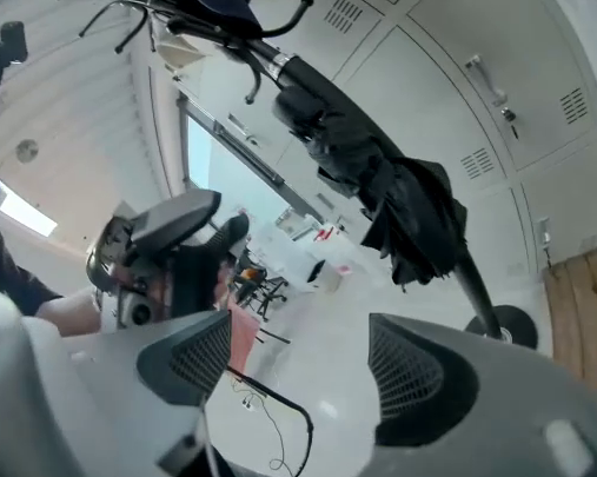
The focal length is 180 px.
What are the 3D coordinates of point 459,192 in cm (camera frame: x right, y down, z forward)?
(41.6, -11.3, 35.5)

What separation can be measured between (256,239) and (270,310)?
3.949 ft

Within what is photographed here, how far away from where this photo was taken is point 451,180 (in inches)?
13.78

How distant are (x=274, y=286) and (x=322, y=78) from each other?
2445 mm

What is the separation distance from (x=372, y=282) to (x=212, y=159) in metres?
2.418

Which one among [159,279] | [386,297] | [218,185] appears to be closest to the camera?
[159,279]

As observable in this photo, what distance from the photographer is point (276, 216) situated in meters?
2.419

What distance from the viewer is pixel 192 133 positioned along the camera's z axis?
196.3 centimetres

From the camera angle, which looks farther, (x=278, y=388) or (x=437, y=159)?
(x=278, y=388)

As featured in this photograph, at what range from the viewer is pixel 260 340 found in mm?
1954

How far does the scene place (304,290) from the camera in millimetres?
1829

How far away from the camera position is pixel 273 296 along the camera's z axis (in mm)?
2373

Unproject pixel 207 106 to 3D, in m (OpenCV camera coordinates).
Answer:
(-0.361, -0.516, 0.553)

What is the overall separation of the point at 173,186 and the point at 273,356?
124.98 inches

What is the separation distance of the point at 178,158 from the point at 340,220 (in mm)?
2943

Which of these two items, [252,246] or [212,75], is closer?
[212,75]

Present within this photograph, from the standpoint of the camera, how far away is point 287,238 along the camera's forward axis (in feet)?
5.768

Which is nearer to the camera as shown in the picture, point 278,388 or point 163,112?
point 278,388

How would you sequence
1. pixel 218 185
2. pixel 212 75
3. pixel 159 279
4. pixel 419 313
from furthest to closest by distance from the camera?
pixel 218 185, pixel 419 313, pixel 212 75, pixel 159 279

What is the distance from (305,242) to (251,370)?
5.260ft

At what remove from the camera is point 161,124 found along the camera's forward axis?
62.04 inches

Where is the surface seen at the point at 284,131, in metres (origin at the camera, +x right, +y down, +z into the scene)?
(-0.045, -0.335, 0.500)

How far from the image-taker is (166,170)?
7.629 ft
